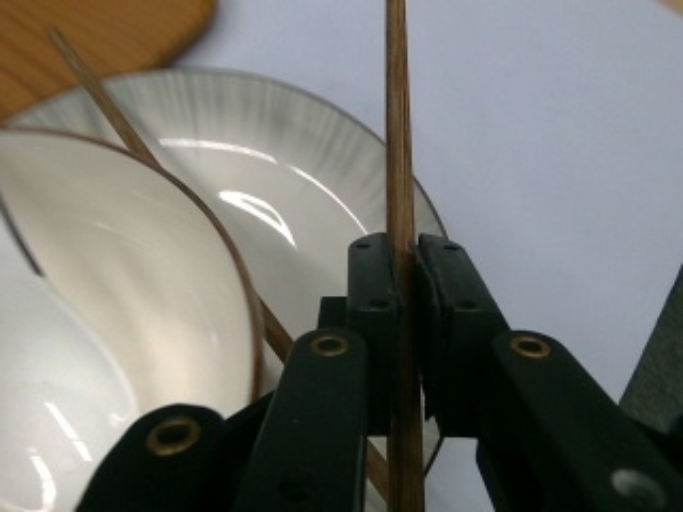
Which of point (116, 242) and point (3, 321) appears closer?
point (3, 321)

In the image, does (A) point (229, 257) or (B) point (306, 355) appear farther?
(A) point (229, 257)

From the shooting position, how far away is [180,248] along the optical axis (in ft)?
0.430

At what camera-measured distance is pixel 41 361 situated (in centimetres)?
12.8

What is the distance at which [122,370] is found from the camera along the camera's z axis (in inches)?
5.69

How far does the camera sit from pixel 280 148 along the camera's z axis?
0.185 m

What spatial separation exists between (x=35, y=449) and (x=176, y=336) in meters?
0.046

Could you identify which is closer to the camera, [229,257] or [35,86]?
[229,257]

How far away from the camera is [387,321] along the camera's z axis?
0.256 feet

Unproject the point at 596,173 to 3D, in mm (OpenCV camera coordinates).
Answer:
(124, -40, 219)

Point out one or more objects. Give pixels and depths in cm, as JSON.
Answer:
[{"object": "white spoon", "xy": [7, 353], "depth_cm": 12.5}, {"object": "plate", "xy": [316, 182], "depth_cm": 18.4}, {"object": "bowl", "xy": [124, 265], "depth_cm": 14.9}]

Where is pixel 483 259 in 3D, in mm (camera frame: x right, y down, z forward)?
(61, 1, 197)

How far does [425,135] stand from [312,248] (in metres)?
0.081

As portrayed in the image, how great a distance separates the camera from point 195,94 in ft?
0.584

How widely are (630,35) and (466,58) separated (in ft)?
0.341

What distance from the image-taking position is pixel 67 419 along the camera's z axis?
130 mm

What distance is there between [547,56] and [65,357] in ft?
0.829

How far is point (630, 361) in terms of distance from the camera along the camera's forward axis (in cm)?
19.0
